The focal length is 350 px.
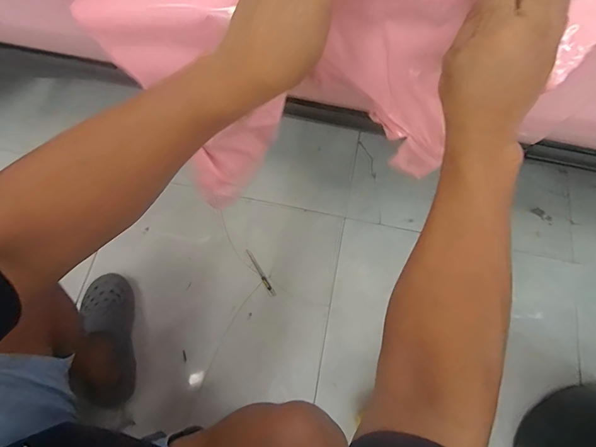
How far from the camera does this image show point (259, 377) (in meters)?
0.778

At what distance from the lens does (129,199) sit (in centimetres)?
29.3

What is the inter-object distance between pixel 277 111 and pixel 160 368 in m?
0.660

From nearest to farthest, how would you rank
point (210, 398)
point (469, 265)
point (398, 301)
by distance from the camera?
1. point (469, 265)
2. point (398, 301)
3. point (210, 398)

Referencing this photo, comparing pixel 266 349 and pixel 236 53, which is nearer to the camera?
pixel 236 53

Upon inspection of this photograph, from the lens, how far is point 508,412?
807mm

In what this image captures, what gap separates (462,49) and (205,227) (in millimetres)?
740

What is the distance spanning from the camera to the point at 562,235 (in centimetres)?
92.7

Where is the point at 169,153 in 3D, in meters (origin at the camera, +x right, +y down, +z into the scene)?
(-0.106, -0.057, 0.291)

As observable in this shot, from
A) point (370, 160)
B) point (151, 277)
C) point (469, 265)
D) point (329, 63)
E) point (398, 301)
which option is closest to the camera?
point (469, 265)

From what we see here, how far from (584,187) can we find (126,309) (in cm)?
122.7

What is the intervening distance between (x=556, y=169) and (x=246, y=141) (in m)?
0.984

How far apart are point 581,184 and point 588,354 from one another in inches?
17.77

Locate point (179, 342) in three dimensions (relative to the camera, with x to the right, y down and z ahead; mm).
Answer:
(-276, 277, 819)

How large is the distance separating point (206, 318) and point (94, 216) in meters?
0.609

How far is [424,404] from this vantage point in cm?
26.1

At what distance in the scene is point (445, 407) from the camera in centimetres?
25.0

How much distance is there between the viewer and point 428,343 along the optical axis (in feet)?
0.900

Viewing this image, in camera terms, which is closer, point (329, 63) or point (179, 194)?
point (329, 63)

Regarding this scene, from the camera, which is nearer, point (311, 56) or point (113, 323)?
point (311, 56)

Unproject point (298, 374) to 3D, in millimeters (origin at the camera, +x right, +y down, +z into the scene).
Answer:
(2, 334, 778)

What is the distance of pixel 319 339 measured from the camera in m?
0.820

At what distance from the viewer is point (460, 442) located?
0.242m
